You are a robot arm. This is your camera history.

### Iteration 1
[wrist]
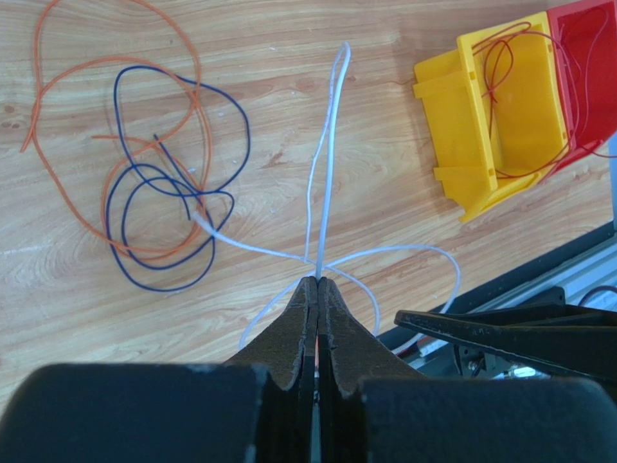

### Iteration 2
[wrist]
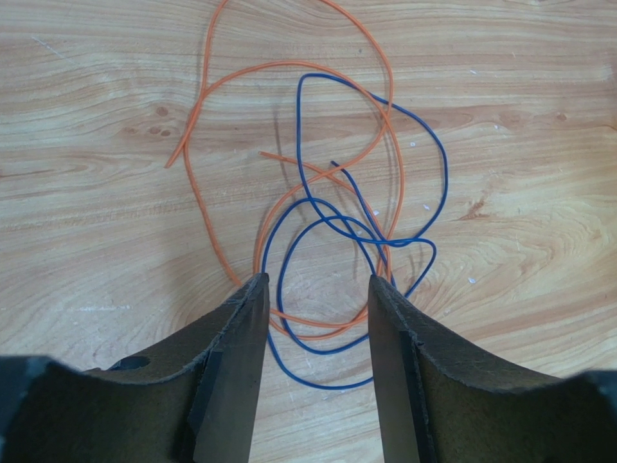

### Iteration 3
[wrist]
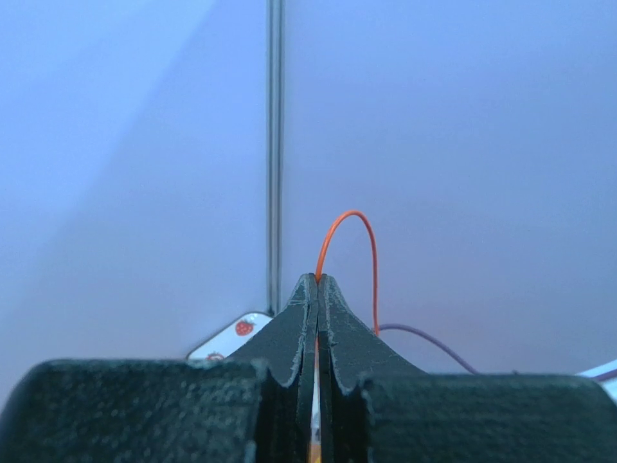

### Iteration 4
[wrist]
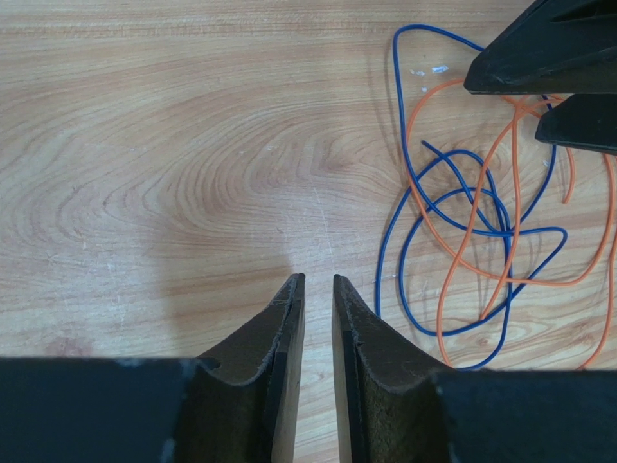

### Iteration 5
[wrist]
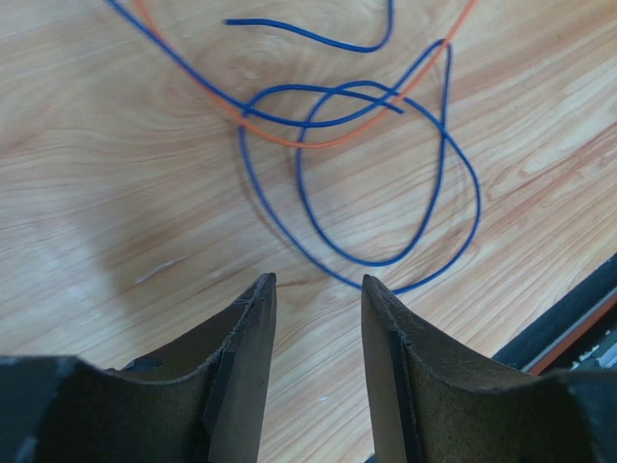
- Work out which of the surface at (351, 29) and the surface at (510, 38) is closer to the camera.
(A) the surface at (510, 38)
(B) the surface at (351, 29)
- B
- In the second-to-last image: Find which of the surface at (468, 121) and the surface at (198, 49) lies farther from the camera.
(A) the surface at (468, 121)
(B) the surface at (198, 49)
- A
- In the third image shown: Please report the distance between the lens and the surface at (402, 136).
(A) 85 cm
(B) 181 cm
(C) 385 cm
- A
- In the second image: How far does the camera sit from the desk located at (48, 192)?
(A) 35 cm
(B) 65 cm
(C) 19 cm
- C
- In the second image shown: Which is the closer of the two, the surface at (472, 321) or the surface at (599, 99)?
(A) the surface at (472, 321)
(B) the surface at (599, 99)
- A
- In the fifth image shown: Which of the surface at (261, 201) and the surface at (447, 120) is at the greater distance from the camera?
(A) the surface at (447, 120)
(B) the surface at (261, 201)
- A
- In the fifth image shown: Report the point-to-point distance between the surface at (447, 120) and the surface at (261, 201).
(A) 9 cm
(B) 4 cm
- A
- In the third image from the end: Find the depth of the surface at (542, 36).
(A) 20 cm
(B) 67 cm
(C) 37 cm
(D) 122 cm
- B
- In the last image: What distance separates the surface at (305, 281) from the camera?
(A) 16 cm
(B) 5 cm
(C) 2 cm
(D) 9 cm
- A
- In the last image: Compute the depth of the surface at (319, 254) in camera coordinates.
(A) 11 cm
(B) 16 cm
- B
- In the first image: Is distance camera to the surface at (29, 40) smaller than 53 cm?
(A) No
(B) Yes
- B
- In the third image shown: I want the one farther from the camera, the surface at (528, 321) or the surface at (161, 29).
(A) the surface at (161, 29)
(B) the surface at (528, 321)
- B
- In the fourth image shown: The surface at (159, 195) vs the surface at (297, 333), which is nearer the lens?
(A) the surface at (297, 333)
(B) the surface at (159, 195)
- A
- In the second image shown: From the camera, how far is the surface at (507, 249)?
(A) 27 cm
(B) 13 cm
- A
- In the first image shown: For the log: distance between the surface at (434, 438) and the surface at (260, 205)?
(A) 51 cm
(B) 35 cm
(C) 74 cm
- B
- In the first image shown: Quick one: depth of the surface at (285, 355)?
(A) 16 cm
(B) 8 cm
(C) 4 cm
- B
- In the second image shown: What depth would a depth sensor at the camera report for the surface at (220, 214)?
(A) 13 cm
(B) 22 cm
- B
